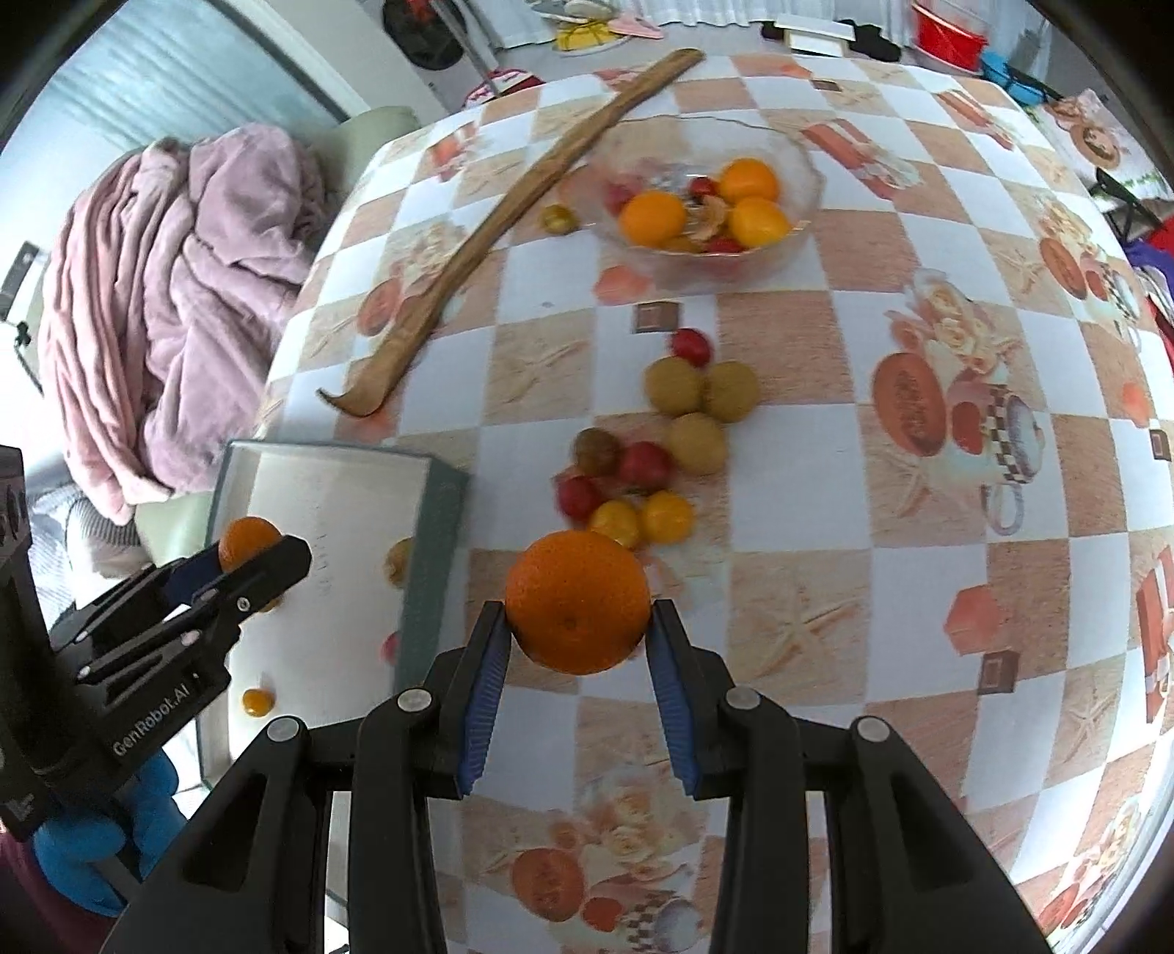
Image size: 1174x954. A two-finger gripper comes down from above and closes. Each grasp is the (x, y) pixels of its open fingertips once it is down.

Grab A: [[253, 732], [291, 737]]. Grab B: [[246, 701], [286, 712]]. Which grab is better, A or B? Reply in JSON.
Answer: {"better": "B", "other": "misses"}

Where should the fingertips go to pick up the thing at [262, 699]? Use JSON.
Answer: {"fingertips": [[258, 674], [271, 730]]}

